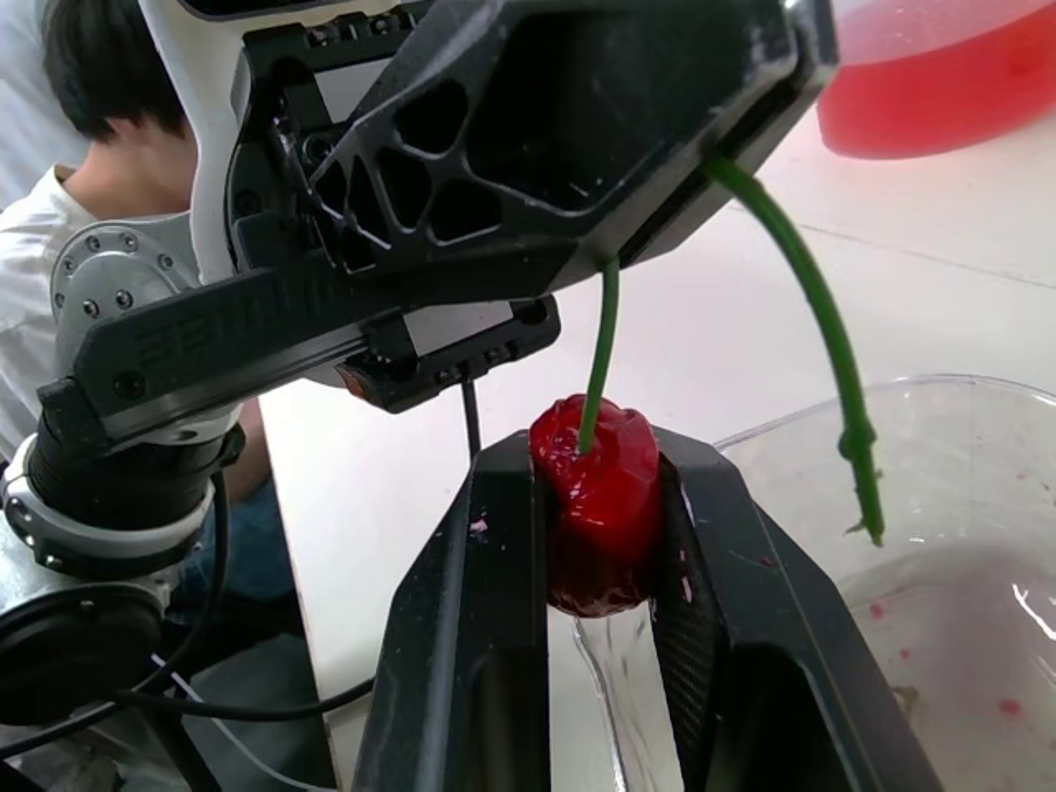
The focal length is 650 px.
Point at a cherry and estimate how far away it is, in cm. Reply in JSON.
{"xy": [593, 502], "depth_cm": 7.4}
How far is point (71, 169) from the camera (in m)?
0.857
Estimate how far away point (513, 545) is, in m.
0.065
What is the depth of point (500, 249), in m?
0.063
